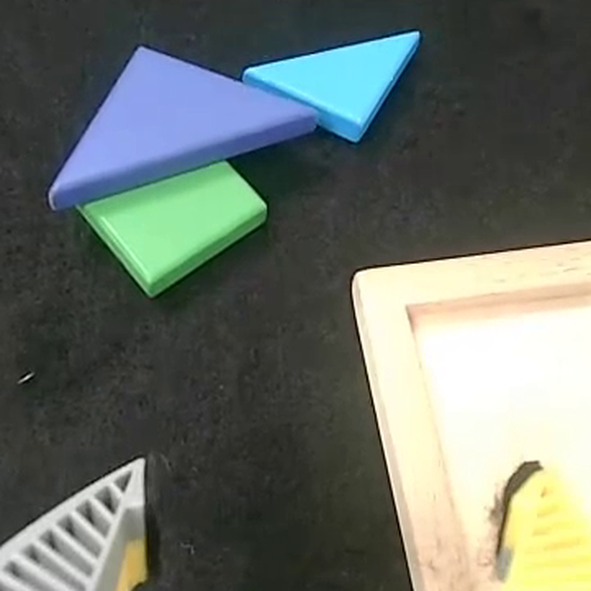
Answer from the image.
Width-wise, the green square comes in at 22 millimetres.
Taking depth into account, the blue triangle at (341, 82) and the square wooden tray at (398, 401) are 81 millimetres apart.
